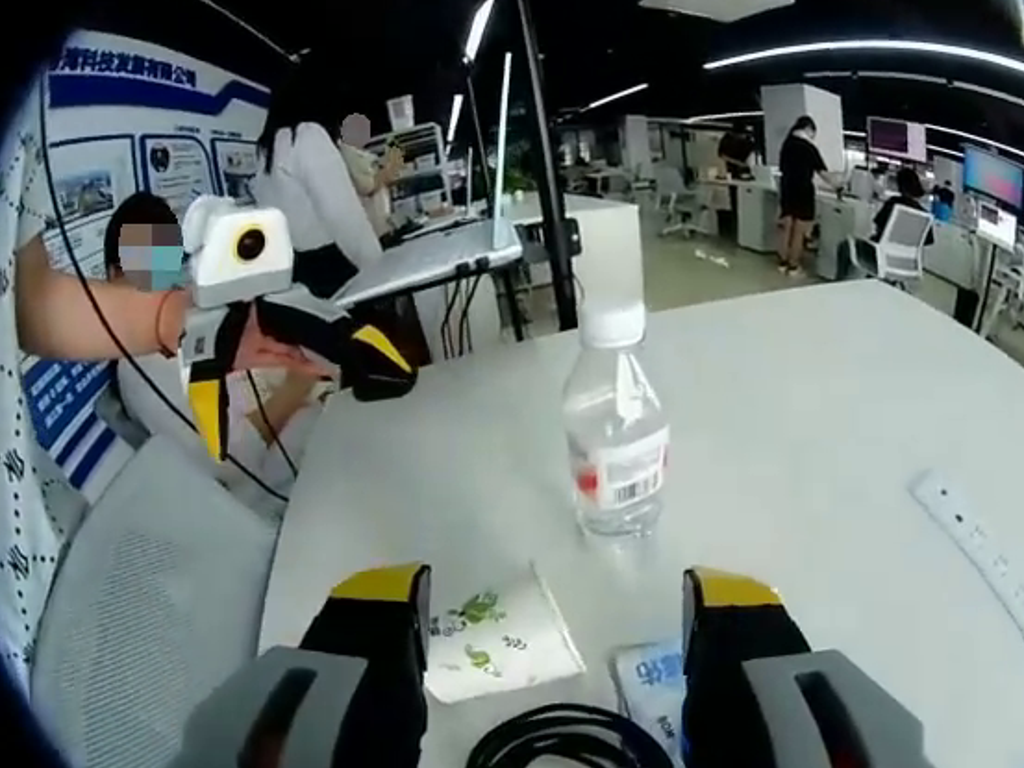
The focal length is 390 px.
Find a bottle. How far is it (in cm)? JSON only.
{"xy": [617, 430], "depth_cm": 19.2}
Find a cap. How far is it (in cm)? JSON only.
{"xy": [610, 324], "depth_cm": 17.2}
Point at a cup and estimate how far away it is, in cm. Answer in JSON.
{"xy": [499, 643], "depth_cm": 16.1}
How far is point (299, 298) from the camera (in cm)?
23.4
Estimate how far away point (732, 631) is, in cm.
7.1
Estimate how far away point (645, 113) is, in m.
4.142
